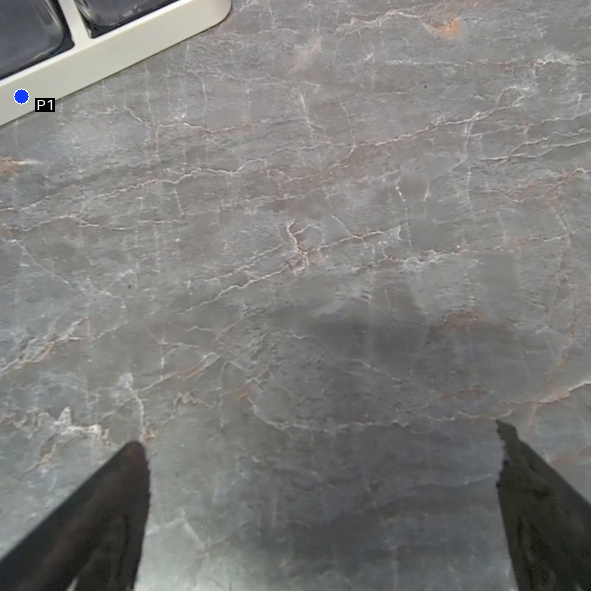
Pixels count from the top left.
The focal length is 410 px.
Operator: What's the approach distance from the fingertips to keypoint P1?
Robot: 14.3 centimeters.
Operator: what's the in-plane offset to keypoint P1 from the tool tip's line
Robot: 14.9 centimeters to the left and 5.7 centimeters up.
